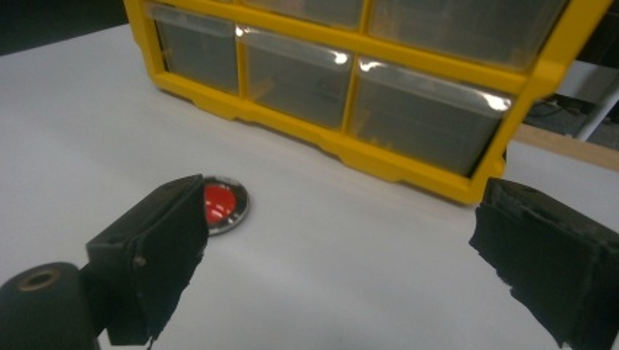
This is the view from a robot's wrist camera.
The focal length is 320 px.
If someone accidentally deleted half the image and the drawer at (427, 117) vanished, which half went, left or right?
right
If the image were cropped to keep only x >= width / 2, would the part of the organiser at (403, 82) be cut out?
no
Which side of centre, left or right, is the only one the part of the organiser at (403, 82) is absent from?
left
